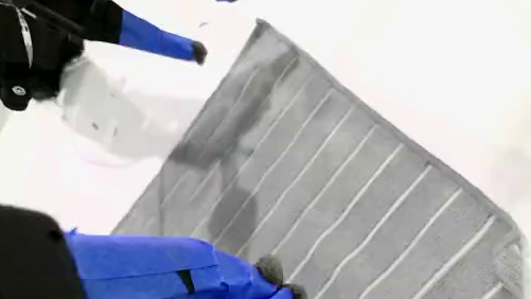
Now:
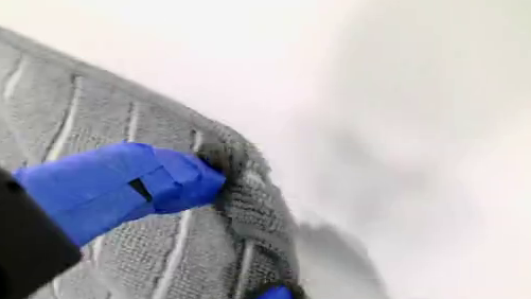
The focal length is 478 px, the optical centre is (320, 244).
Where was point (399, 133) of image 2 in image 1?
out of view
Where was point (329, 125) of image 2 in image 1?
[498, 158]
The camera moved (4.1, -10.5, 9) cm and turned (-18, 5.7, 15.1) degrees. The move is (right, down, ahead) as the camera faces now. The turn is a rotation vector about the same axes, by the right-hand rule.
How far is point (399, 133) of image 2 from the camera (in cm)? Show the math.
Match in image 1: out of view, so can't triangulate
Estimated depth: about 13.0 cm
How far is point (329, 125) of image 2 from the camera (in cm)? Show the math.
Match in image 1: (498, 158)
Lens distortion: small
Corrected for the turn = (498, 158) rotated by (18, -5.7, -15.1) degrees = (413, -49)
Parallax in y = -49 - 125 = -174 px
Pixels from centre = -49 - 244 = -293 px
Depth = (focal length * move down - pixels from centre * move ahead) / parallax = (478 * (-10.5) - (-293) * 9) / (-174) = (-5019 - (-2637)) / (-174) = -2382 / (-174) = 13.7 cm
